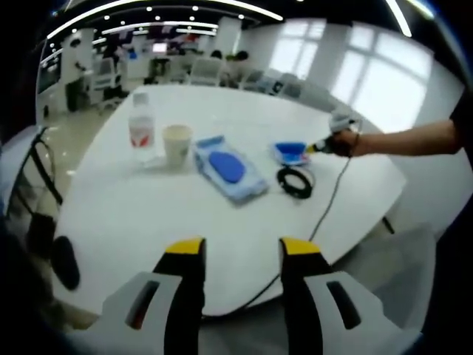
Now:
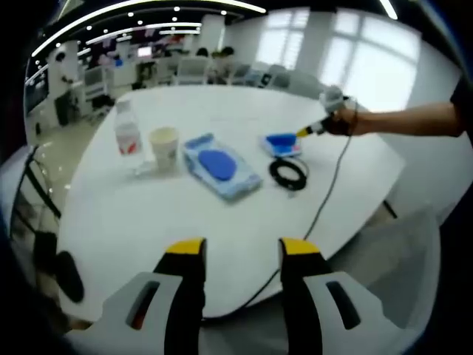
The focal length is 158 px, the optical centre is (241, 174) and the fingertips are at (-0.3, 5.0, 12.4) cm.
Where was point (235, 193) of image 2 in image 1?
[243, 196]
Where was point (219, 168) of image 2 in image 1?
[229, 170]
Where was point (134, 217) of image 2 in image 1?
[139, 211]
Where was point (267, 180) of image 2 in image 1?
[274, 186]
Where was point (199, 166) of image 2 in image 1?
[209, 167]
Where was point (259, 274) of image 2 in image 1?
[259, 277]
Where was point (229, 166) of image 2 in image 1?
[238, 170]
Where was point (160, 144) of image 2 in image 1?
[173, 141]
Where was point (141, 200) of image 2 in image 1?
[148, 194]
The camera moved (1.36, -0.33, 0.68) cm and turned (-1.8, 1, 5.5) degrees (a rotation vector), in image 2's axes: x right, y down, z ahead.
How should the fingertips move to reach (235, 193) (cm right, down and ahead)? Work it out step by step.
Same point in image 1: (243, 196)
Lens distortion: small
Without the rotation = (243, 196) rotated by (1.8, -1, -5.5) degrees = (242, 191)
Parallax in x = 242 - 235 = 7 px, too small to triangulate
Depth by eye ~ 31.3 cm
Right of the camera ~ -1.3 cm
Down from the camera ~ 3.9 cm
Offset = (right, down, depth) - fingertips = (-1.3, 3.9, 31.3) - (-0.3, 5.0, 12.4) = (-1.0, -1.1, 18.9) cm
Would closing now pinch that exact spot? no
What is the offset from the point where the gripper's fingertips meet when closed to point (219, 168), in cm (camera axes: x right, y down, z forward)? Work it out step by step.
Same point in image 1: (229, 170)
Lens distortion: small
Without the rotation = (229, 170) rotated by (1.8, -1, -5.5) degrees = (226, 166)
Parallax in x = 226 - 219 = 7 px, too small to triangulate
Depth by eye ~ 35.9 cm
Right of the camera = (x - centre x) * depth / focal length = (219 - 241) * 35.9 / 158 = -5.0 cm
Down from the camera = (y - centre y) * depth / focal length = (168 - 174) * 35.9 / 158 = -1.4 cm
Offset = (right, down, depth) - fingertips = (-5.0, -1.4, 35.9) - (-0.3, 5.0, 12.4) = (-4.7, -6.4, 23.5) cm
Would closing now pinch that exact spot? no
